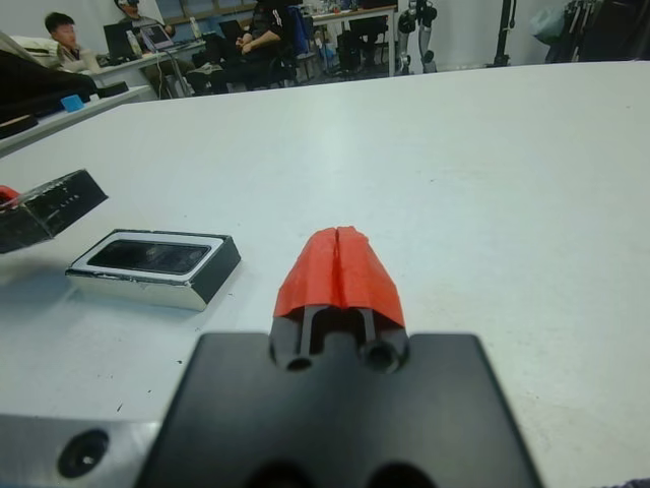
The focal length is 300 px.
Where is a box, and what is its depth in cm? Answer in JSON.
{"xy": [131, 290], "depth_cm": 18.7}
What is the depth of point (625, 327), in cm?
12.7
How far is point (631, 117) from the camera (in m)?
0.274
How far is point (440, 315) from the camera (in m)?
0.146
